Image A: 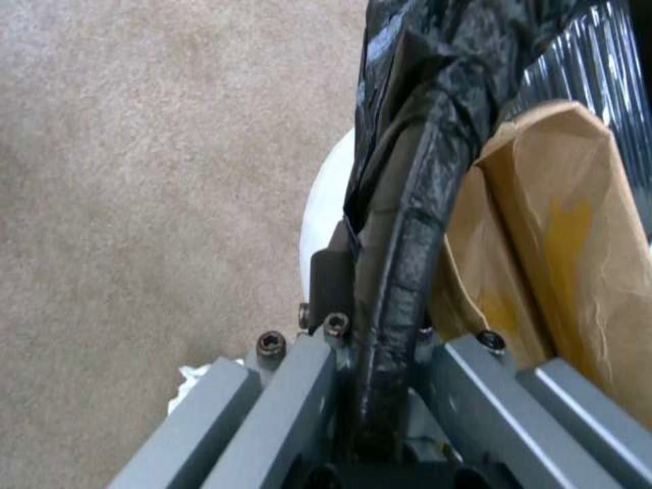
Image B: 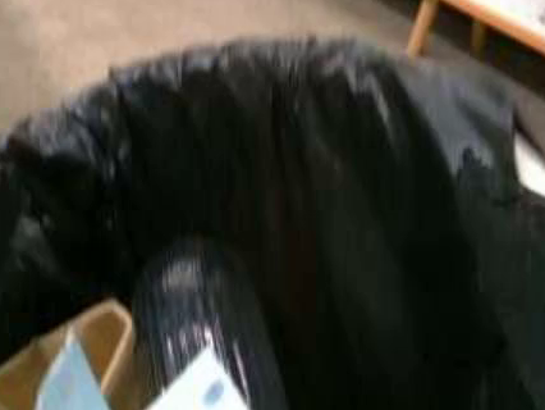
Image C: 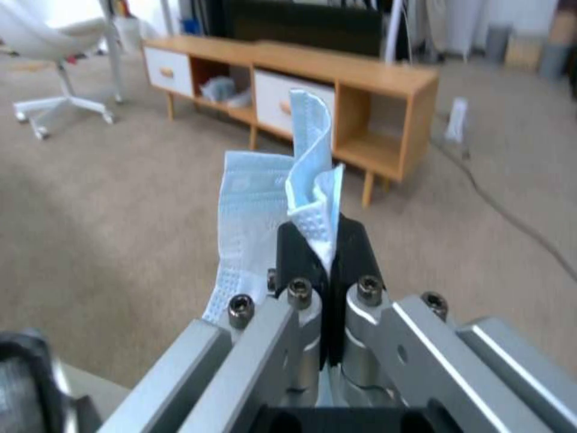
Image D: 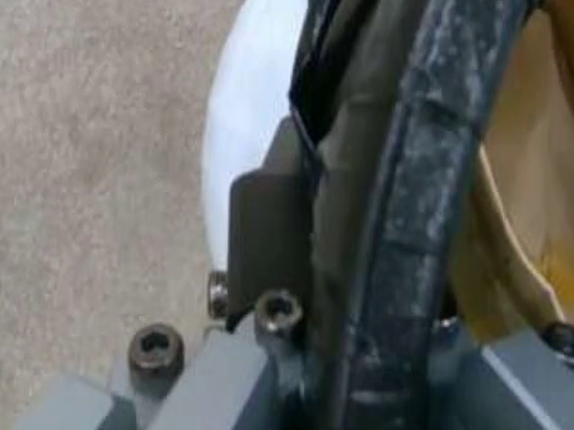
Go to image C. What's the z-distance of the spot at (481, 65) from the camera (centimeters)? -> 309.2 cm
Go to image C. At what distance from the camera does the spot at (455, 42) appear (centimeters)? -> 329.0 cm
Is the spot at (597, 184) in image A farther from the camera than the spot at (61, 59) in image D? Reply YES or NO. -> NO
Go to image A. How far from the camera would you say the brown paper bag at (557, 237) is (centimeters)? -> 12.7 cm
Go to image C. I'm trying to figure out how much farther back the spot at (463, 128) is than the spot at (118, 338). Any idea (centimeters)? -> 89.4 cm
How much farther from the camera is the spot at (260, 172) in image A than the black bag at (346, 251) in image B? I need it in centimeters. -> 31.9 cm
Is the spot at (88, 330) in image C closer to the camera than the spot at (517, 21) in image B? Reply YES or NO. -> YES
